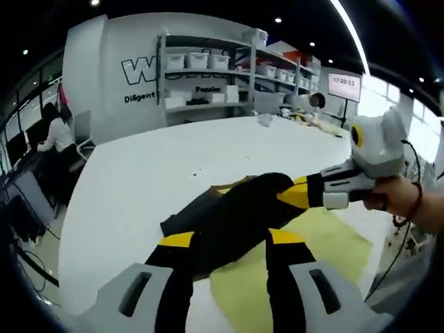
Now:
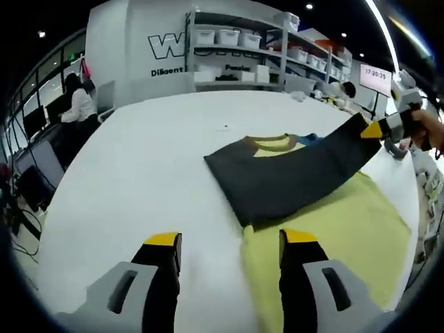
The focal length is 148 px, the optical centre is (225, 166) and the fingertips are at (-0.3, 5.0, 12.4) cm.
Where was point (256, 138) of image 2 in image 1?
[220, 186]
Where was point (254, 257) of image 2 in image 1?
[225, 294]
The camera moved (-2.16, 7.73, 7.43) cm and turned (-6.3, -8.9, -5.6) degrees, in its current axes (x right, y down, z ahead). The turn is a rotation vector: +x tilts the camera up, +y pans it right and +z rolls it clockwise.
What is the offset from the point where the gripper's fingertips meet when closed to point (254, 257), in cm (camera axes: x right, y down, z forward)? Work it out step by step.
Same point in image 1: (225, 294)
Lens distortion: too large to triangulate
Depth by eye ≈ 13.1 cm
Right of the camera ≈ 3.1 cm
Down from the camera ≈ 9.6 cm
Offset = (right, down, depth) - fingertips = (3.1, 9.6, 13.1) - (-0.3, 5.0, 12.4) = (3.4, 4.6, 0.7) cm
Is that point where the fingertips would close? no
